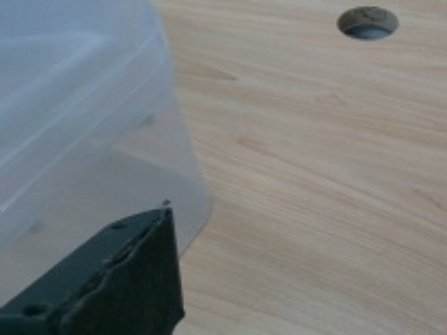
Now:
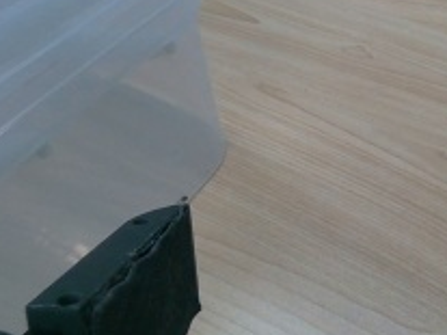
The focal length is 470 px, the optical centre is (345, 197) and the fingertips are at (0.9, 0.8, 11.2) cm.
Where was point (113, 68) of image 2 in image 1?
[102, 140]
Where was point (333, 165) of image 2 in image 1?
[314, 210]
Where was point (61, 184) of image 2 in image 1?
[55, 254]
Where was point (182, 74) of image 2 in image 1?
[165, 138]
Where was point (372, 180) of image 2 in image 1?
[352, 222]
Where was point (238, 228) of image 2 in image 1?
[227, 279]
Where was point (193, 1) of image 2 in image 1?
[169, 73]
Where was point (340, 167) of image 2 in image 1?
[321, 212]
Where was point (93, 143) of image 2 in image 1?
[84, 213]
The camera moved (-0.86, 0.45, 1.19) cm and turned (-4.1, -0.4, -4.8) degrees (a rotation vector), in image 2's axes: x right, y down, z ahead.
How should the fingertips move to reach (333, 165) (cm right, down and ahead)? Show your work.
Match in image 1: (314, 210)
Lens distortion: small
Corrected for the turn = (314, 210) rotated by (4.1, 0.4, 4.8) degrees = (318, 174)
Shift in x = 318 - 333 = -15 px
Pixels from centre = 318 - 345 = -27 px
Depth = (focal length * move right - pixels from centre * move ahead) / shift = (470 * (-0.86) - (-27) * 1.19) / (-15) = (-404.2 - (-32.13)) / (-15) = -372.07 / (-15) = 24.8 cm
Right of the camera = (x - centre x) * depth / focal length = (333 - 345) * 24.8 / 470 = -0.6 cm
Down from the camera = (y - centre y) * depth / focal length = (165 - 197) * 24.8 / 470 = -1.7 cm
Offset = (right, down, depth) - fingertips = (-0.6, -1.7, 24.8) - (0.9, 0.8, 11.2) = (-1.5, -2.5, 13.6) cm
Between the fingers? no
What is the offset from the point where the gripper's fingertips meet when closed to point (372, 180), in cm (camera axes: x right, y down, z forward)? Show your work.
Match in image 1: (352, 222)
Lens distortion: small
Corrected for the turn = (352, 222) rotated by (4.1, 0.4, 4.8) degrees = (355, 189)
Shift in x = 355 - 372 = -17 px
Pixels from centre = 355 - 345 = 10 px
Depth = (focal length * move right - pixels from centre * move ahead) / shift = (470 * (-0.86) - 10 * 1.19) / (-17) = (-404.2 - 11.9) / (-17) = -416.1 / (-17) = 24.5 cm
Right of the camera = (x - centre x) * depth / focal length = (372 - 345) * 24.5 / 470 = 1.4 cm
Down from the camera = (y - centre y) * depth / focal length = (180 - 197) * 24.5 / 470 = -0.9 cm
Offset = (right, down, depth) - fingertips = (1.4, -0.9, 24.5) - (0.9, 0.8, 11.2) = (0.5, -1.7, 13.3) cm
Between the fingers? no
